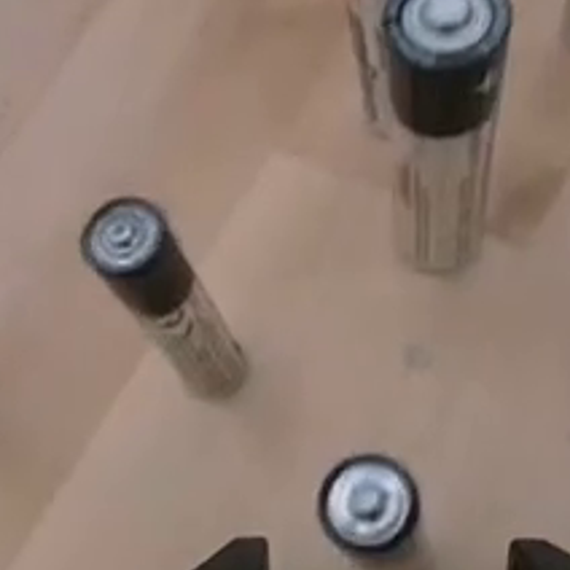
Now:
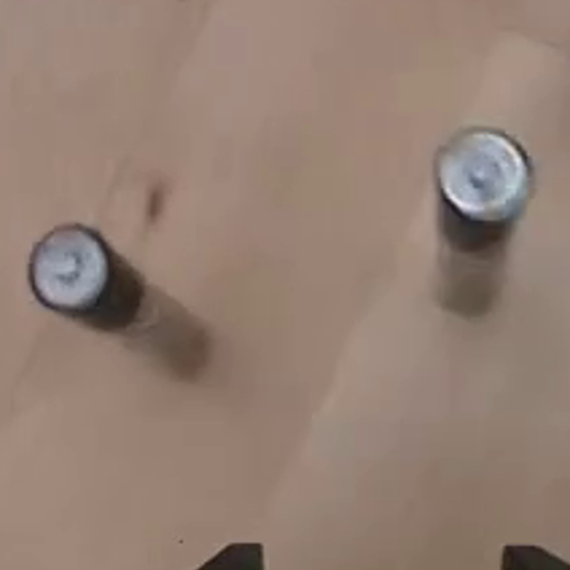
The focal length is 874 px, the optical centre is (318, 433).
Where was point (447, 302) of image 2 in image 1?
[192, 387]
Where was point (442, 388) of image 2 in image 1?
[181, 470]
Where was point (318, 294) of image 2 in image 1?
[78, 376]
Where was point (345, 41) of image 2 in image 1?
[136, 152]
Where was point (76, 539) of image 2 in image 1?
out of view
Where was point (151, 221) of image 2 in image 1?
out of view
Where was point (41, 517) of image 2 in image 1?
out of view
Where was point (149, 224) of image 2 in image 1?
out of view
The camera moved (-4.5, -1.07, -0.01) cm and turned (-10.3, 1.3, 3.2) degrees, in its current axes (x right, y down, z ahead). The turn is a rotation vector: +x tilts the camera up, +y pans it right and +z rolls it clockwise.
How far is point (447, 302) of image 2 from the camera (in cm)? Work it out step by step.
In image 1: (192, 387)
Lens distortion: small
Corrected for the turn = (192, 387) rotated by (10.3, -1.3, -3.2) degrees = (161, 234)
Disparity in x = 161 - 447 = -286 px
Pixels from centre = 161 - 318 = -157 px
Depth = (focal length * move right - pixels from centre * move ahead) / disparity = (874 * (-4.5) - (-157) * (-0.01)) / (-286) = (-3933 - 1.57) / (-286) = -3934.57 / (-286) = 13.8 cm
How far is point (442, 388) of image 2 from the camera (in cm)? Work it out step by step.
In image 1: (181, 470)
Lens distortion: small
Corrected for the turn = (181, 470) rotated by (10.3, -1.3, -3.2) degrees = (157, 320)
Disparity in x = 157 - 442 = -285 px
Pixels from centre = 157 - 318 = -161 px
Depth = (focal length * move right - pixels from centre * move ahead) / disparity = (874 * (-4.5) - (-161) * (-0.01)) / (-285) = (-3933 - 1.61) / (-285) = -3934.61 / (-285) = 13.8 cm
